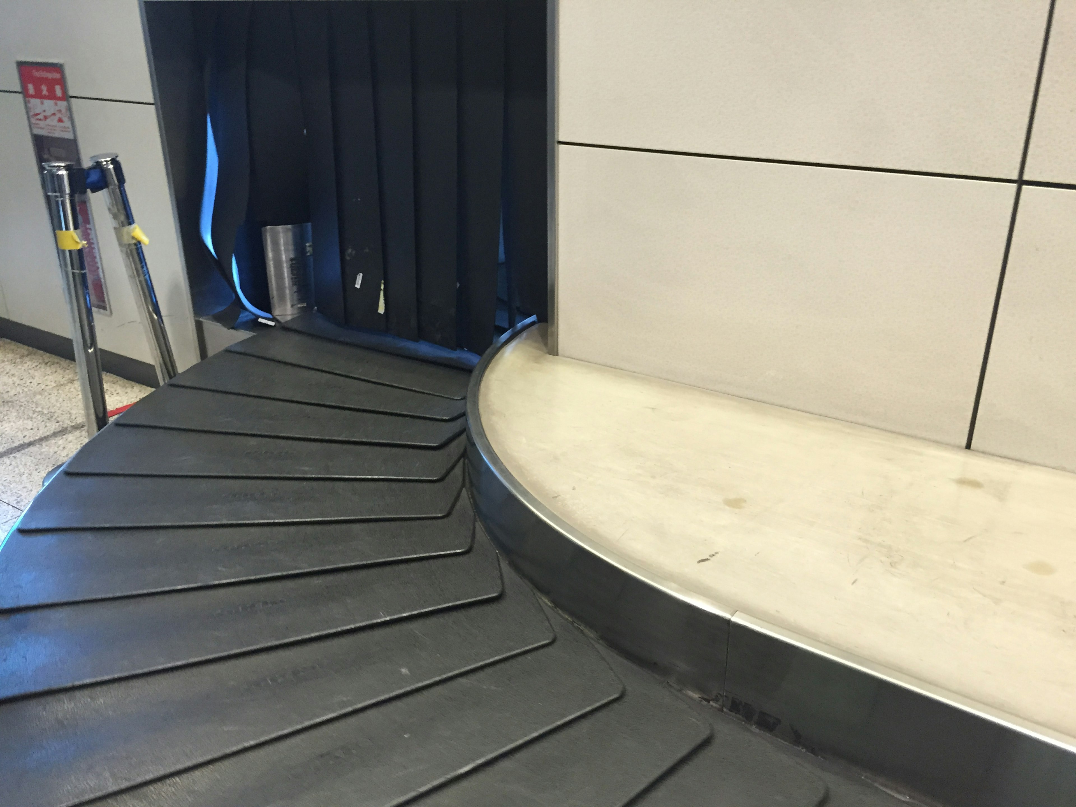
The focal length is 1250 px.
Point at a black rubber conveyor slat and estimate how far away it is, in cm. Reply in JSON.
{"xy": [229, 500], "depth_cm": 250.0}
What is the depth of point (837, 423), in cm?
245.0
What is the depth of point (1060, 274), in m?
2.156
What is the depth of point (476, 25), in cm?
285.2
